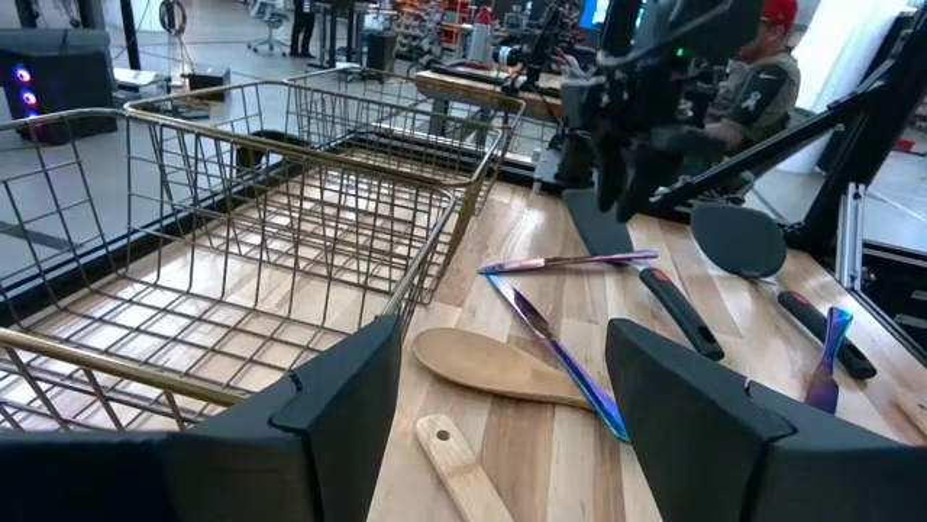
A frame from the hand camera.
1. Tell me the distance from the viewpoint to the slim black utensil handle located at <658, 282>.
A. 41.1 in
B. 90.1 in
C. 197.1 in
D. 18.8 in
D. 18.8 in
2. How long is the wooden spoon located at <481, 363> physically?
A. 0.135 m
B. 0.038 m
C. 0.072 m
A. 0.135 m
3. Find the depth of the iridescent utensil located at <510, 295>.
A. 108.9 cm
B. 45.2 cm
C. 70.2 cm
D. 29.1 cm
B. 45.2 cm
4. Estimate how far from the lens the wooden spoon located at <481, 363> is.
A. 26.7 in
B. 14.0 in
B. 14.0 in
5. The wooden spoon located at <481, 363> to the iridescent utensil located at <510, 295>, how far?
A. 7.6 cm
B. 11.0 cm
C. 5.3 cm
B. 11.0 cm
